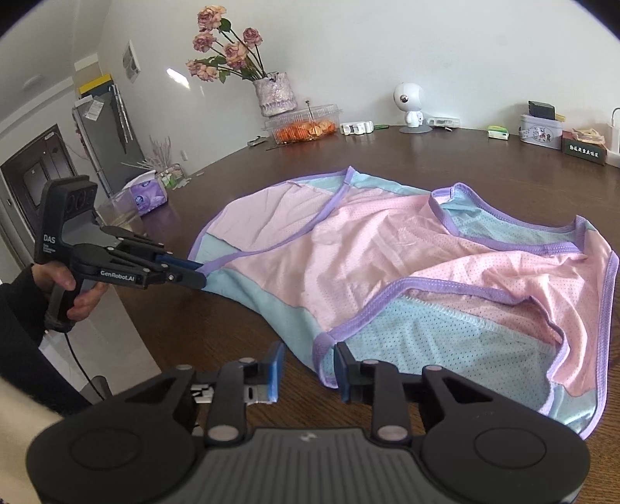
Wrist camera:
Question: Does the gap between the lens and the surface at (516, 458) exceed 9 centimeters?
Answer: No.

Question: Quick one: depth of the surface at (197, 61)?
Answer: 77.9 centimeters.

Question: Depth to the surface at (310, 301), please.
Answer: 23.0 centimeters.

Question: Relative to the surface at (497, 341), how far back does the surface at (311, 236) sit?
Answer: 15.4 centimeters.

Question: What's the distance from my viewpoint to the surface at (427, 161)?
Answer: 43.2 centimeters.

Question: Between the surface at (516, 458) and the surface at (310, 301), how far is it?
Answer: 19.6 centimeters.

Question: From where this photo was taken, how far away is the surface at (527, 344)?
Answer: 14.7 centimeters.

